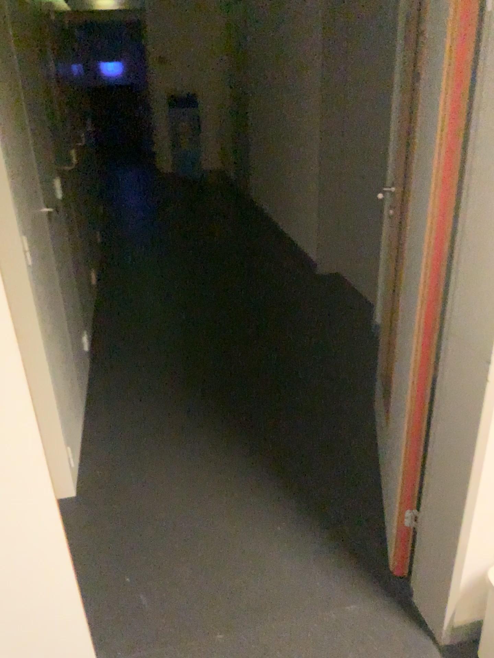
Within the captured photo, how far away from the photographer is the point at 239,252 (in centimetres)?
466

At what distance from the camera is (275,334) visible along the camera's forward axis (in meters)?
3.27

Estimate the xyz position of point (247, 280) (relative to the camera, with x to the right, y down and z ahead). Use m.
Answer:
(0.01, -0.31, 4.09)

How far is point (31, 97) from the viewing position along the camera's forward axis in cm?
230

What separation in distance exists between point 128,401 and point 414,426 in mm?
1561

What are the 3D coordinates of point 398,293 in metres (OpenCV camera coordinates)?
(0.43, -0.08, 1.54)

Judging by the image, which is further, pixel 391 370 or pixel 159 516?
pixel 159 516

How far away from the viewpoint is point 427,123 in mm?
1341

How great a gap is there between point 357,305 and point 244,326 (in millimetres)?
751

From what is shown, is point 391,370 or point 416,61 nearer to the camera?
point 416,61

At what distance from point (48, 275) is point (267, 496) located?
3.93ft

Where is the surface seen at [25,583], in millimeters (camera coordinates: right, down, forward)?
(-518, 616, 1296)

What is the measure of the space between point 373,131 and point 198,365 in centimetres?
169

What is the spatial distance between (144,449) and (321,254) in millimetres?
2417

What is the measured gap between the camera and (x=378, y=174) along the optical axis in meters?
3.19

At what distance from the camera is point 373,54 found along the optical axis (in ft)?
10.1

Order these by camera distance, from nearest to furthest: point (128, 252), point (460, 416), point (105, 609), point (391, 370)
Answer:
point (460, 416) → point (391, 370) → point (105, 609) → point (128, 252)

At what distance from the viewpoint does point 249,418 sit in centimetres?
249

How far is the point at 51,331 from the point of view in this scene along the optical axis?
208 centimetres

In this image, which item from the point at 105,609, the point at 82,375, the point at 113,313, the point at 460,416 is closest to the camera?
the point at 460,416

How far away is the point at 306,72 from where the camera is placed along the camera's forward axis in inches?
154

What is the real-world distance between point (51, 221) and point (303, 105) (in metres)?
2.38

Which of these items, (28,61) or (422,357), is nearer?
(422,357)
